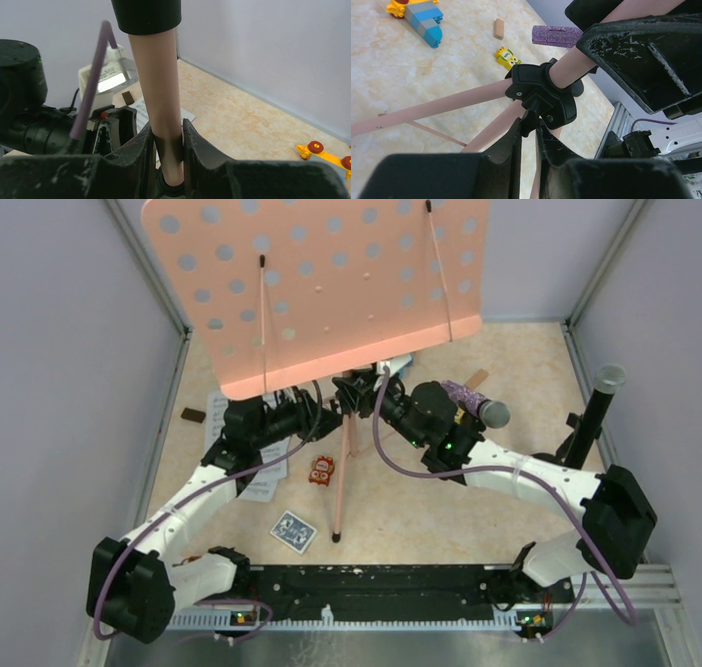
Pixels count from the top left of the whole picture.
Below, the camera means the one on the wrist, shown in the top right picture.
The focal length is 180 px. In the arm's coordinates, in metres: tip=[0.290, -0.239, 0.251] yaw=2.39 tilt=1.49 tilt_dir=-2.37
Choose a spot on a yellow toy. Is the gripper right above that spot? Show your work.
Yellow toy: at (507, 58)
Where the gripper would land: (529, 122)
Gap right in the picture ≈ 0.060 m (measured parallel to the ground, though from here the point appears left of the landing spot)
Gap up in the picture ≈ 0.311 m
Picture right, in the arm's axes = (cos(yaw), sin(yaw)) = (cos(2.39), sin(2.39)) = (-0.731, 0.683)
Picture up, in the arm's axes = (-sin(yaw), cos(yaw)) = (-0.683, -0.731)
Move = gap right × picture right + gap up × picture up = 0.060 × (-0.731, 0.683) + 0.311 × (-0.683, -0.731) = (-0.256, -0.186) m
New position = tip + move = (0.290, -0.239) + (-0.256, -0.186) = (0.034, -0.425) m
Distance to move = √((-0.256)² + (-0.186)²) = 0.316 m
Lined up (within 0.02 m)? 0.316 ≥ 0.02, so no
